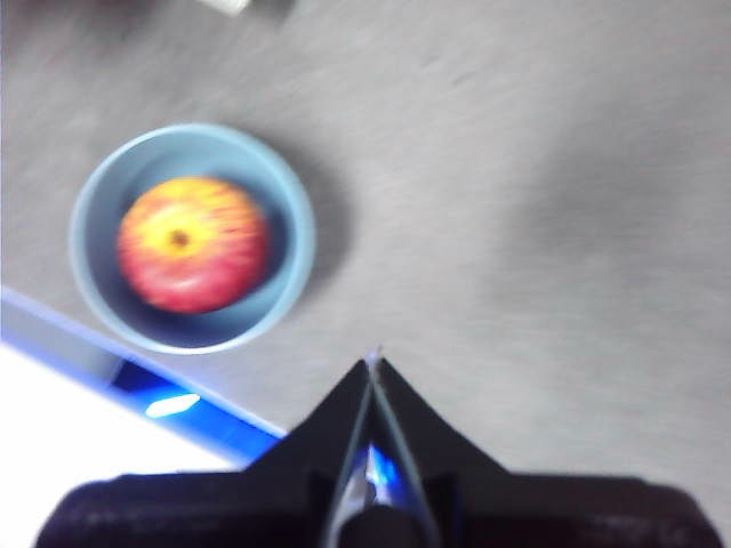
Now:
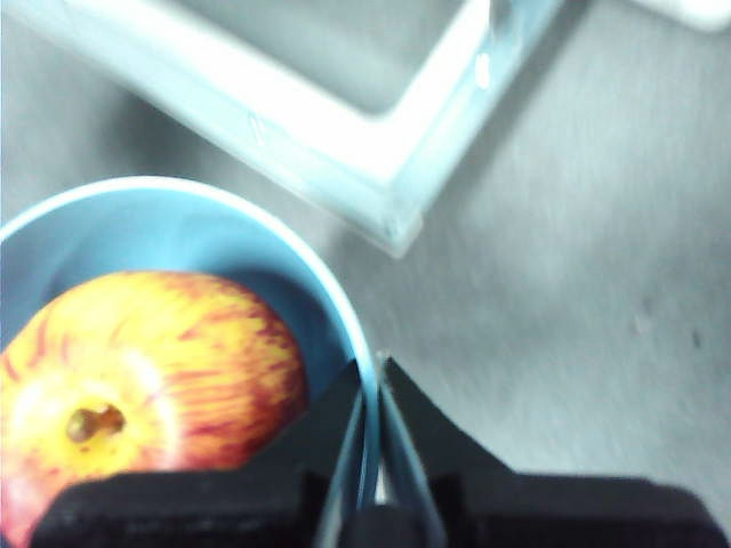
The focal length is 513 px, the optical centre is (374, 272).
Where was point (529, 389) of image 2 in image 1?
[359, 126]
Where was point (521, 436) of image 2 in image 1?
[356, 158]
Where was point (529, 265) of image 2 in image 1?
[352, 37]
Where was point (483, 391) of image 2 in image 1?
[327, 131]
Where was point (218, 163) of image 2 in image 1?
out of view
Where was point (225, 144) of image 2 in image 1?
out of view
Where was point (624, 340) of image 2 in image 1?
[420, 84]
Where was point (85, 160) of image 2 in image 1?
out of view
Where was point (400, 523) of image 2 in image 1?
on the gripper
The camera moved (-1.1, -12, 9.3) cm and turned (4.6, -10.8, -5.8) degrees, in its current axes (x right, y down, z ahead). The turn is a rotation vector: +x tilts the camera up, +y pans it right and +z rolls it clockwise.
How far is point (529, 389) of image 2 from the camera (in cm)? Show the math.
Match in image 1: (359, 126)
Lens distortion: small
Without the rotation = (359, 126) rotated by (-4.6, 10.8, 5.8) degrees = (468, 172)
Disparity in y = 172 - 389 = -217 px
Pixels from centre = 172 - 272 = -100 px
Depth = (focal length * move down - pixels from centre * move ahead) / disparity = (513 * (-12) - (-100) * 9.3) / (-217) = (-6156 - (-930)) / (-217) = -5226 / (-217) = 24.1 cm
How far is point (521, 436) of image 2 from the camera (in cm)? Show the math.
Match in image 1: (356, 158)
Lens distortion: small
Without the rotation = (356, 158) rotated by (-4.6, 10.8, 5.8) degrees = (462, 203)
Disparity in y = 203 - 436 = -233 px
Pixels from centre = 203 - 272 = -69 px
Depth = (focal length * move down - pixels from centre * move ahead) / disparity = (513 * (-12) - (-69) * 9.3) / (-233) = (-6156 - (-641.7)) / (-233) = -5514.3 / (-233) = 23.7 cm
